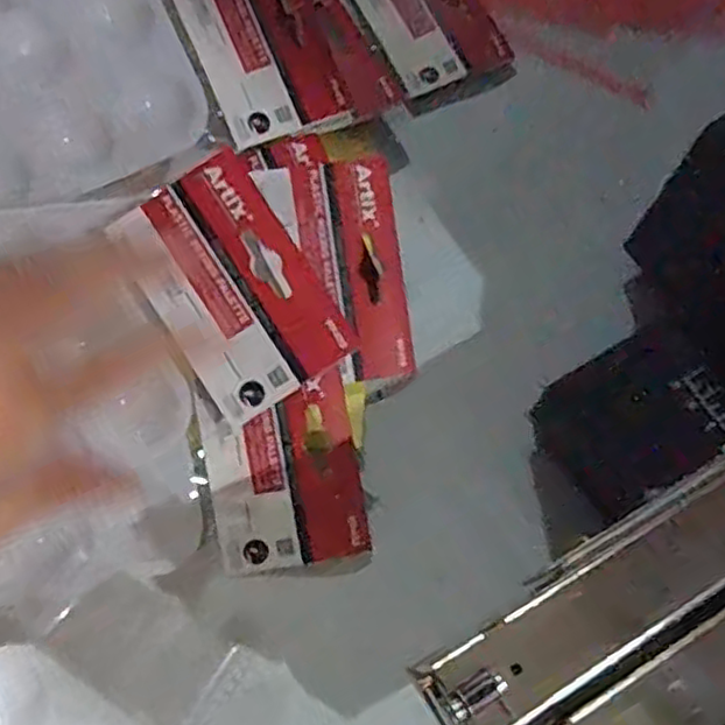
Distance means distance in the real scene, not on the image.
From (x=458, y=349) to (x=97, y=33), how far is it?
0.725ft

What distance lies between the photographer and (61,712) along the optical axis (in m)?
0.275

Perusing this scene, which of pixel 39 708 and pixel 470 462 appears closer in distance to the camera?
pixel 39 708

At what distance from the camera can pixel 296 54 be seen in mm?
379

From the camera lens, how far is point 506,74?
16.57 inches

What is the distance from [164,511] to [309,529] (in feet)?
0.202

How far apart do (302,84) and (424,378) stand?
15.5 cm

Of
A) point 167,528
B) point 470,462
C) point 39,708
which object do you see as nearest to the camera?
point 39,708

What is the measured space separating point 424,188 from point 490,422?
5.01 inches

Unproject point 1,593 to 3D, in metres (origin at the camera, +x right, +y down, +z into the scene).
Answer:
(-0.150, 0.096, 0.308)

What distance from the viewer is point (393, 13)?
41.8 cm

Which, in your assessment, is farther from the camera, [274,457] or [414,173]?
[414,173]

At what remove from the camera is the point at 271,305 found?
31.9cm

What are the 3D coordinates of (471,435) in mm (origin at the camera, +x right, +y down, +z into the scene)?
(50, 34, 353)

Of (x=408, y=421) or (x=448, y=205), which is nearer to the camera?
(x=408, y=421)

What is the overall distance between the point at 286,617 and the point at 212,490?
6.2 cm

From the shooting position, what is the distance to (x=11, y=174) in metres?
0.348

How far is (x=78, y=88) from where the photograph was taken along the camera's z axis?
0.348 meters

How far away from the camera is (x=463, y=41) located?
1.394 ft

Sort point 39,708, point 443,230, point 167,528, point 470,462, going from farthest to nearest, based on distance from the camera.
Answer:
1. point 443,230
2. point 470,462
3. point 167,528
4. point 39,708

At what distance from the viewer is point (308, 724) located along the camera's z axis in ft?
0.999

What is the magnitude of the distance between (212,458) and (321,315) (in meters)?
0.076

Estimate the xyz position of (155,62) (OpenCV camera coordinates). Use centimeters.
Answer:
(-9.5, -13.8, 35.3)
